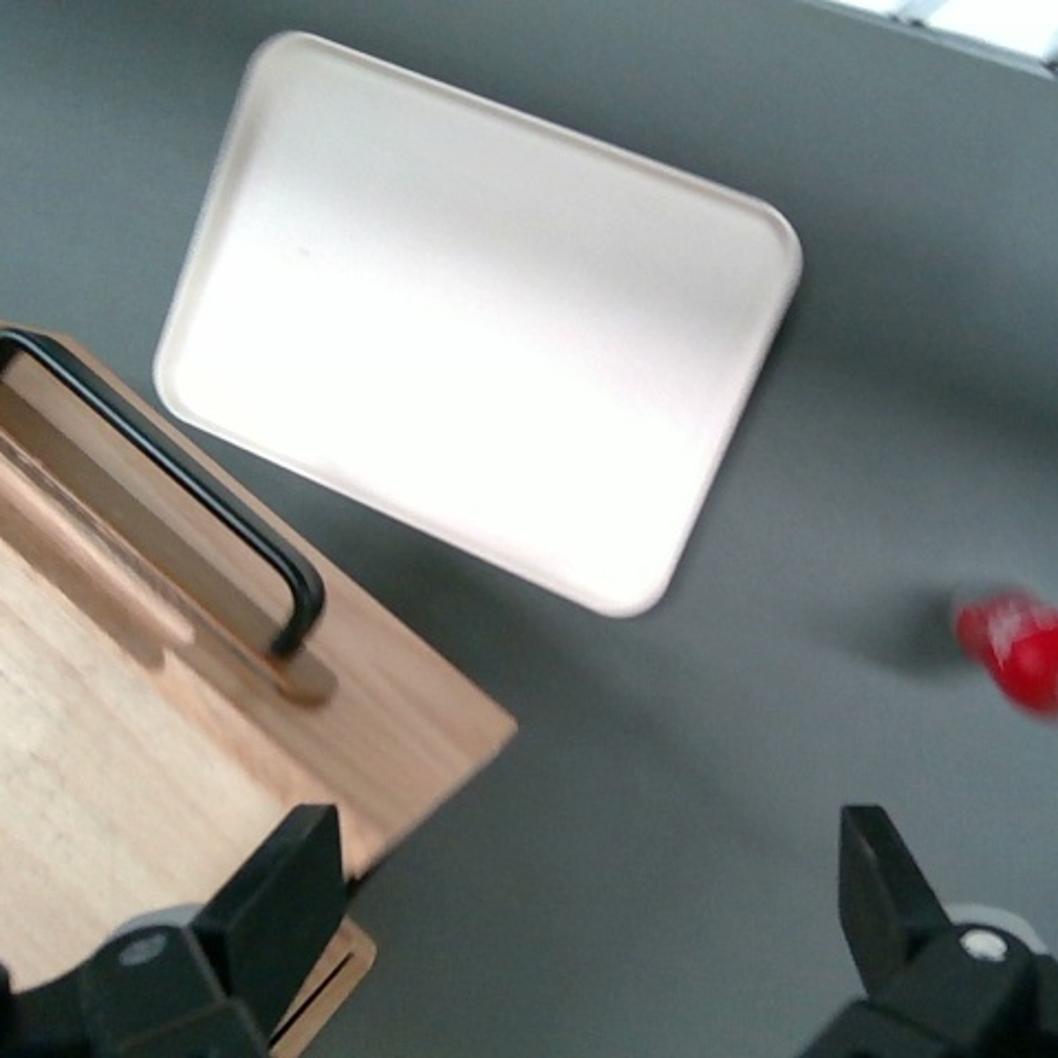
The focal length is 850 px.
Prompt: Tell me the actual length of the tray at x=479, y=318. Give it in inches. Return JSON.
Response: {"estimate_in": 15.4}

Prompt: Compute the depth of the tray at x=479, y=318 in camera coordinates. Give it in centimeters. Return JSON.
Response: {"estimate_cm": 55.2}

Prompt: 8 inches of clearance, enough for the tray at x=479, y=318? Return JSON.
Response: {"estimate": false}

